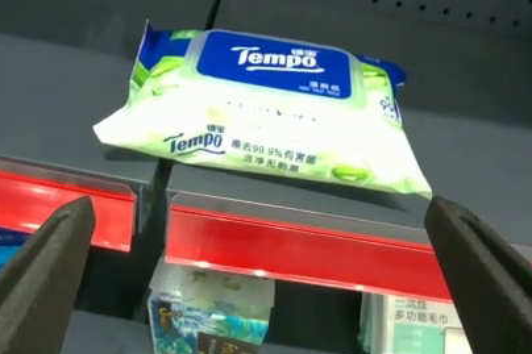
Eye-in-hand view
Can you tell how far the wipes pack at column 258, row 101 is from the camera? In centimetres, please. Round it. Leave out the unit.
25

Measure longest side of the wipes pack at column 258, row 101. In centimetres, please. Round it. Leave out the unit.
18

